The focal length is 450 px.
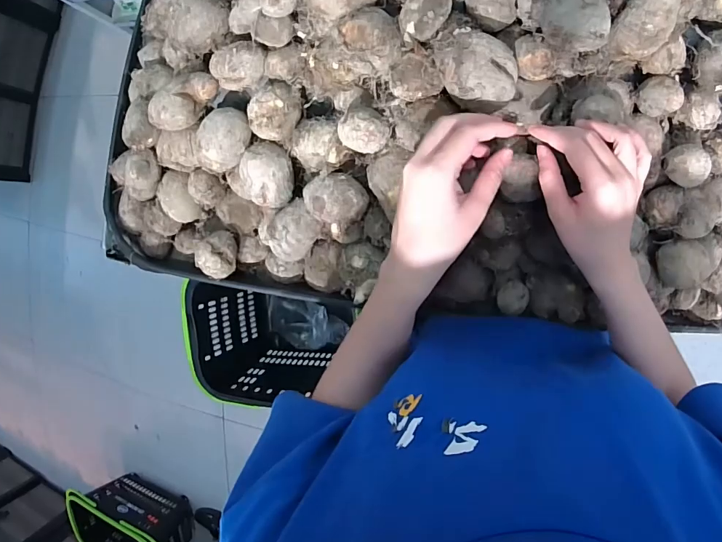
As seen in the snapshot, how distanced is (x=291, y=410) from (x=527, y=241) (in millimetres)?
276

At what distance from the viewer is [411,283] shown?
0.321m

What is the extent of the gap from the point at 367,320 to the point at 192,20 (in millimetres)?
337

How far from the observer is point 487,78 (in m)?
0.287

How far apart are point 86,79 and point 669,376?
2.352 m

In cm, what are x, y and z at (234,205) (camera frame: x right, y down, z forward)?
(-14.2, -6.9, 48.2)

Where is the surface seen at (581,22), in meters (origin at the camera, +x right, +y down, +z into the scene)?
(0.158, -0.178, 0.258)

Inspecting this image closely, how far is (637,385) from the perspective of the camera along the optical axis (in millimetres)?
278

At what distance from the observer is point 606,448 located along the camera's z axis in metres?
0.226

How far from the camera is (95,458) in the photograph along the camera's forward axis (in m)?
2.064

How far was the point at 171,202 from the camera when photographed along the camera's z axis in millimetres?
481

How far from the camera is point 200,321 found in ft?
4.022

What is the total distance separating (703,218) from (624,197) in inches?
4.86

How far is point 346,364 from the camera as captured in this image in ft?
1.235

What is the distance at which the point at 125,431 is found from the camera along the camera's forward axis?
1.912 meters

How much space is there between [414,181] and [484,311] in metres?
0.218

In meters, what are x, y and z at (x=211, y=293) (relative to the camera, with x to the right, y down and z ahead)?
(-0.435, 0.074, 1.255)

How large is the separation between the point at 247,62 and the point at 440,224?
24.5cm
